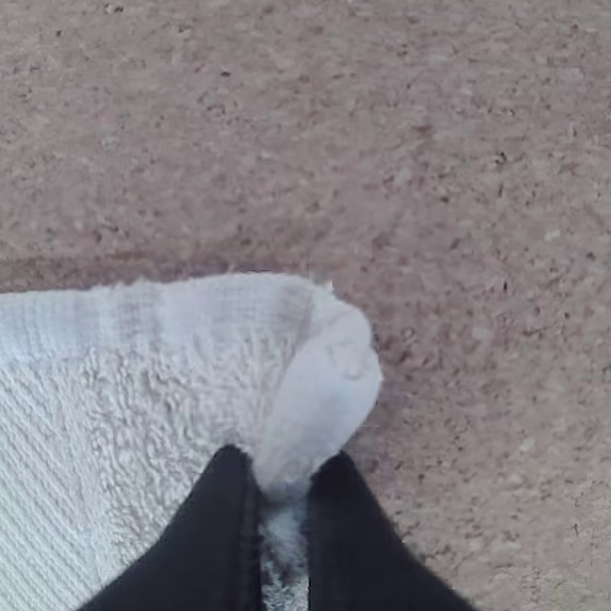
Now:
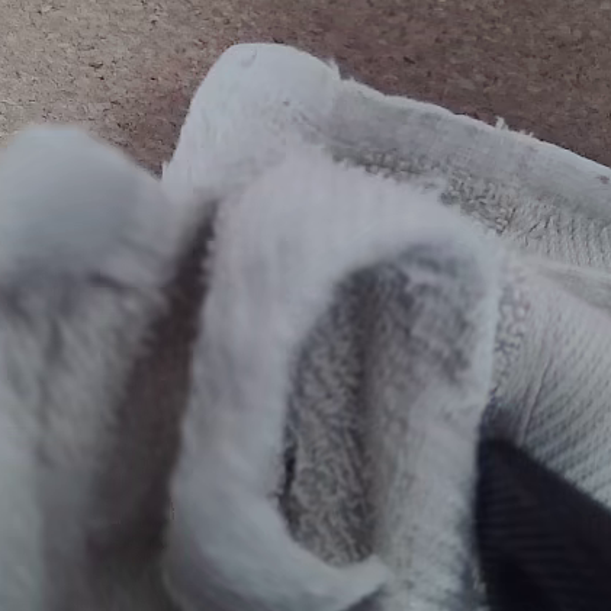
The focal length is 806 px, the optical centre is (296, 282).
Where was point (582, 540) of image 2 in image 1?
on the gripper
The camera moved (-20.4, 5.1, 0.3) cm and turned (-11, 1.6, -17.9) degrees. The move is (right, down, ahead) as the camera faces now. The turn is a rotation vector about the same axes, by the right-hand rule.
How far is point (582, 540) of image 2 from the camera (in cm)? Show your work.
Same point in image 1: it moves with the camera, so can't triangulate
Depth ≈ 7.5 cm
